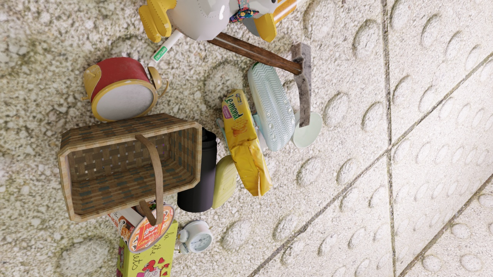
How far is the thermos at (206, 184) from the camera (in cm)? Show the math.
Edge pixels: (214, 134), (186, 211)
True span across the line of sight ≈ 19.1 cm
Span in the image = sqrt((214 - 186)^2 + (211 - 134)^2) = 82 px
Focal length ≈ 350 px
Distance = focal length * true span / span in the image = 350 * 19.1 / 82 = 81.5 cm
